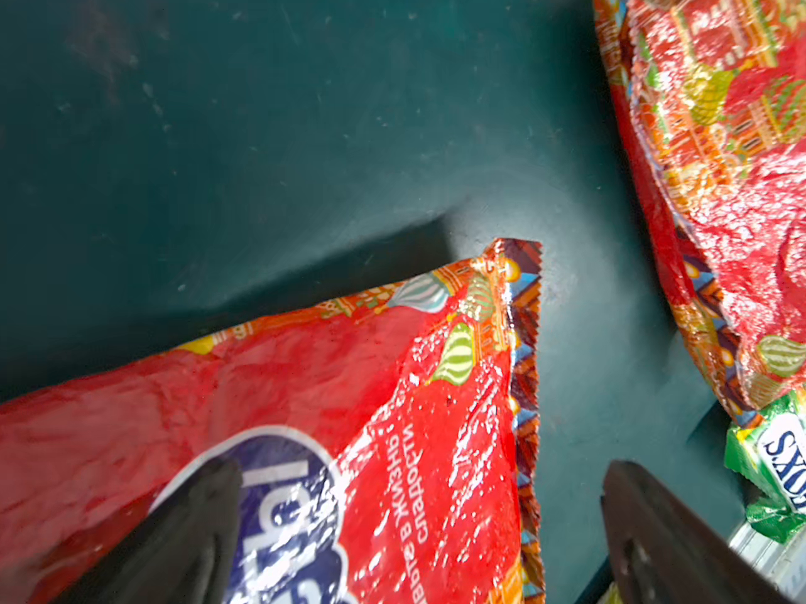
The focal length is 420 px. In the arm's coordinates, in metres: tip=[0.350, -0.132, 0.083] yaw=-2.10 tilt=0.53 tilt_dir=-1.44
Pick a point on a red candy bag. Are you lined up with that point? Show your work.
Red candy bag: at (368, 402)
Where the gripper would land: (380, 420)
Offset right in the picture ≈ -0.003 m
Offset up in the picture ≈ 0.004 m
Picture right, in the arm's axes = (cos(yaw), sin(yaw)) = (cos(-2.10), sin(-2.10)) = (-0.505, -0.863)
Picture up, in the arm's axes = (-sin(yaw), cos(yaw)) = (0.863, -0.505)
Move = offset right · picture right + offset up · picture up = -0.003 · (-0.505, -0.863) + 0.004 · (0.863, -0.505) = (0.005, 0.001) m
New position = tip + move = (0.350, -0.132) + (0.005, 0.001) = (0.355, -0.131) m
Distance to move = √(0.005² + 0.001²) = 0.005 m
Lined up (within 0.02 m)? 0.005 < 0.02, so yes
